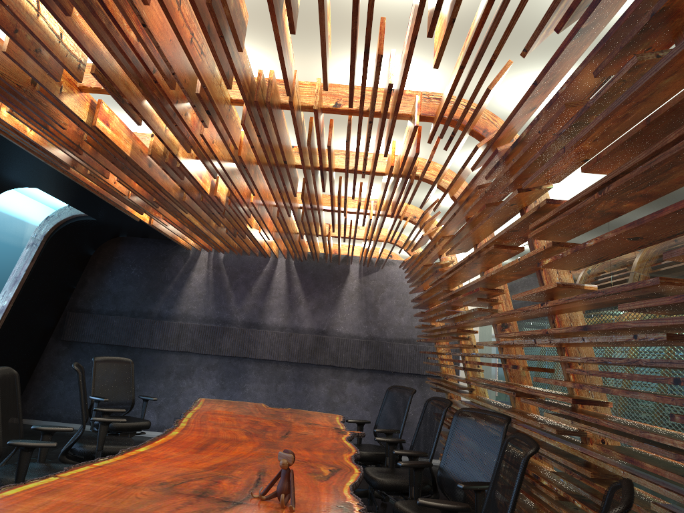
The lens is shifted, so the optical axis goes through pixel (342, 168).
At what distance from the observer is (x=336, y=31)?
12.7 ft

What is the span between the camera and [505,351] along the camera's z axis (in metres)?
4.76

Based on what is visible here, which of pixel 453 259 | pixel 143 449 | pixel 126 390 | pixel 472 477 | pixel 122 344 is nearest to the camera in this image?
pixel 143 449

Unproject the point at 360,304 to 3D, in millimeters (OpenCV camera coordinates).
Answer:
(304, 2248, 9708)

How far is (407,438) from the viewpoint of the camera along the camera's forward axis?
9106 millimetres

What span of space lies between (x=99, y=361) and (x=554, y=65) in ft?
21.1

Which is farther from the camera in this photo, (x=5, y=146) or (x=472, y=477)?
(x=5, y=146)

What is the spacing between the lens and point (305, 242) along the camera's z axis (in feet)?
29.8

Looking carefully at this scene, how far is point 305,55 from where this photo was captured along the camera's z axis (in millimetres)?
4234

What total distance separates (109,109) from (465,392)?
15.0 feet

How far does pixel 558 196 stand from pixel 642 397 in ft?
13.5

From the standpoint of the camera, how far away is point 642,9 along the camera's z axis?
190cm

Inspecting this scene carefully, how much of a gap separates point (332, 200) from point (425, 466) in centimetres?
238

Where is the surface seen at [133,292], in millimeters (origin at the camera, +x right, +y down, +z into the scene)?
(-3472, 2067, 9742)

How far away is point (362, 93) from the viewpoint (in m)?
3.23

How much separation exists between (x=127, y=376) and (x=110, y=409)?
151 cm

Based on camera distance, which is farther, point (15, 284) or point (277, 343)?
point (277, 343)

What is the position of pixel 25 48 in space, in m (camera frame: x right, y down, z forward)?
(-1.65, -0.63, 3.06)

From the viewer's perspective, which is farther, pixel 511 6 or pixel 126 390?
pixel 126 390

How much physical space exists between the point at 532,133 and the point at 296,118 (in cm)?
145

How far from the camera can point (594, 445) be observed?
2793mm

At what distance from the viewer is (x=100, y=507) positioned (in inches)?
99.7

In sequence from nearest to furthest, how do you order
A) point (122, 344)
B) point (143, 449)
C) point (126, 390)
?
point (143, 449) → point (126, 390) → point (122, 344)
